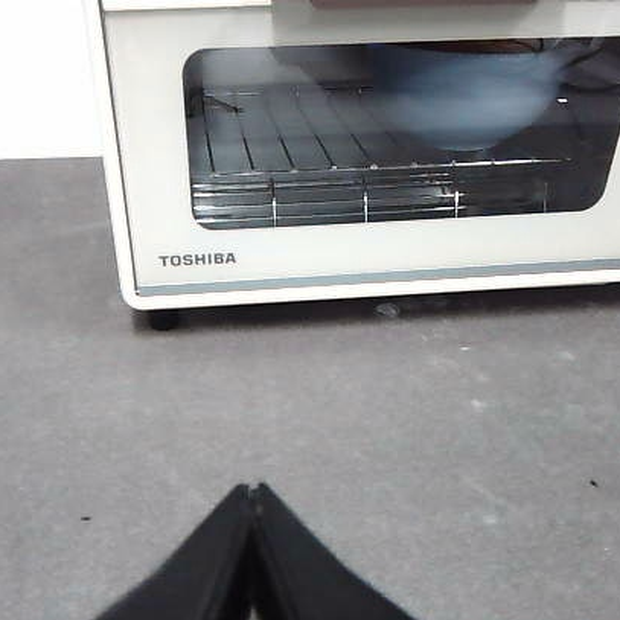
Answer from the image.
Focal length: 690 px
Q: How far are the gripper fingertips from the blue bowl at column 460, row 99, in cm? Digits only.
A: 27.8
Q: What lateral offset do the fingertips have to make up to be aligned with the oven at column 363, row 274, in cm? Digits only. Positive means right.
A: 6.1
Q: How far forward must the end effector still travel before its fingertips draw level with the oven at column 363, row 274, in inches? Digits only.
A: 10.6
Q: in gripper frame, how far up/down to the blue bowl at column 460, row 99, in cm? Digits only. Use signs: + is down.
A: -7.4
